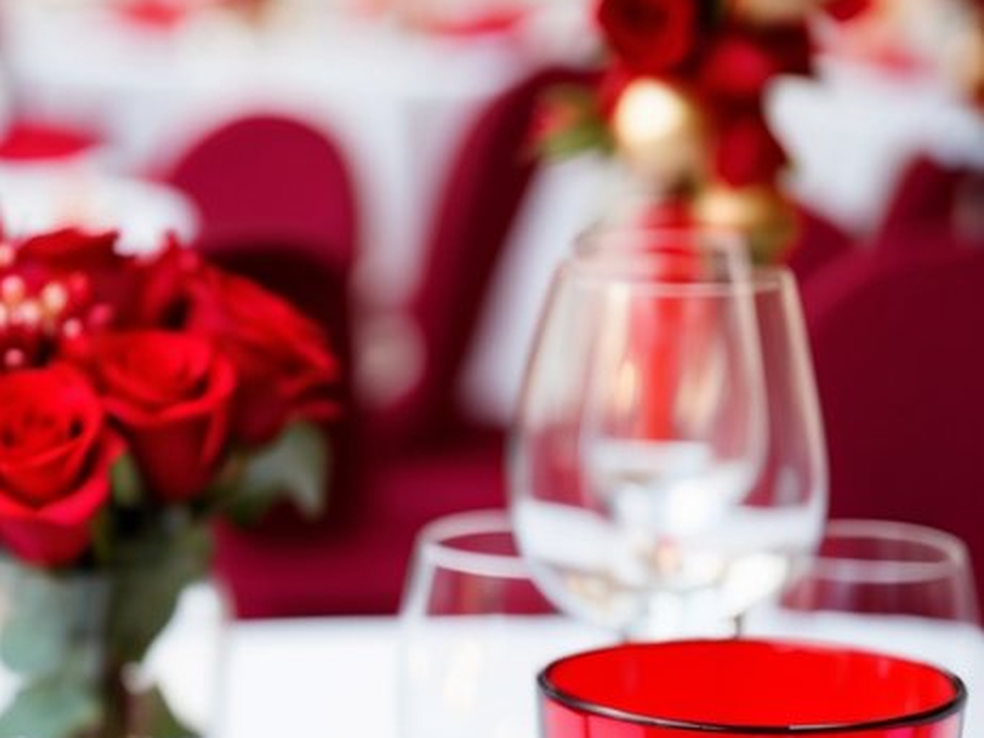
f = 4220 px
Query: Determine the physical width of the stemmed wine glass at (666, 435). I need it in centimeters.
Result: Maybe 8.4 cm.
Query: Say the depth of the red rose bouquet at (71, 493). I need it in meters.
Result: About 1.065 m.
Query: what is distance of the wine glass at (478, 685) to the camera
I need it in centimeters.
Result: Estimated at 104.6 cm.
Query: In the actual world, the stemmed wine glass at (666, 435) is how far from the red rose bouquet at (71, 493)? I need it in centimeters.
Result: Close to 18.5 cm.
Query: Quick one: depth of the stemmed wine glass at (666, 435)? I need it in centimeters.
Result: That's 115.3 cm.
